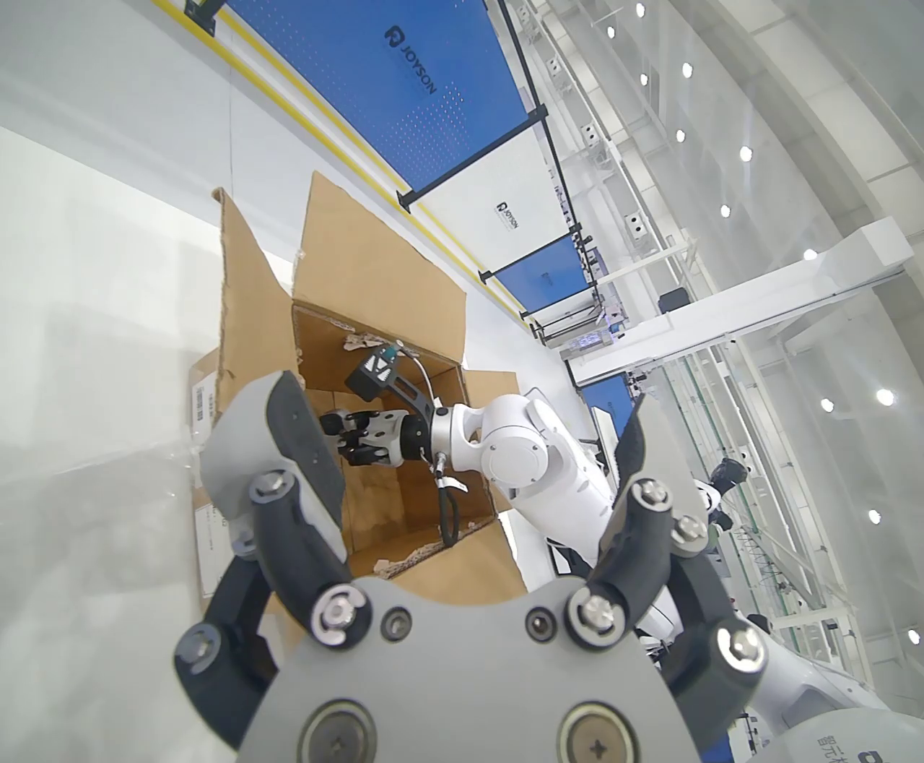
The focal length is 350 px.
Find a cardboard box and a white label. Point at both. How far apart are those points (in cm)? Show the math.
Cardboard box: at (361, 279), depth ~ 35.5 cm
White label: at (203, 393), depth ~ 34.1 cm
Difference in the image plane ~ 19.8 cm
Depth difference = 35.5 - 34.1 = 1.4 cm
Straight-line distance = sqrt(difference in the image plane**2 + depth difference**2) = sqrt(19.8**2 + 1.4**2) = 19.8 cm
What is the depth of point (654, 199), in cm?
671.0
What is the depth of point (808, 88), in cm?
445.2
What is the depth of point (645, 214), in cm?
639.4
